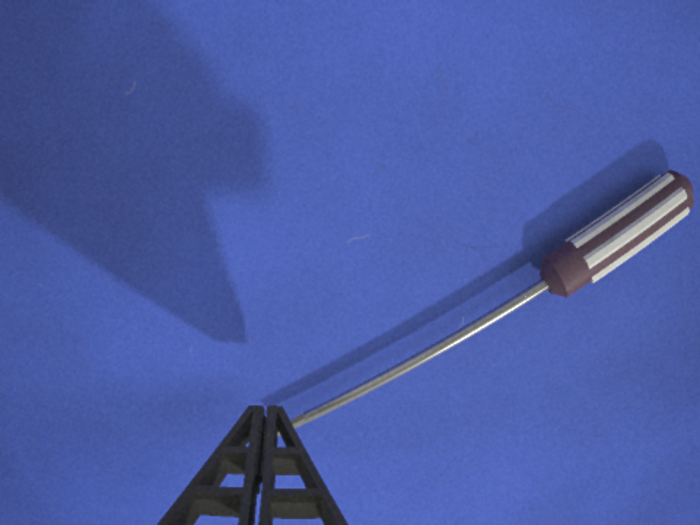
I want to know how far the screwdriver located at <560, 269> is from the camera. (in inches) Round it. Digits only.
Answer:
4
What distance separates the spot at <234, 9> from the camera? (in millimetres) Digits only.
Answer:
82
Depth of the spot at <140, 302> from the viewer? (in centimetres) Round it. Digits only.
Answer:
11
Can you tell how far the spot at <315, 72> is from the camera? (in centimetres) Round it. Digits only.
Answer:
9
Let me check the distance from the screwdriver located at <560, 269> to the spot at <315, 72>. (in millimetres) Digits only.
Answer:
69
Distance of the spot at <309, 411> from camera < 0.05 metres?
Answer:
no
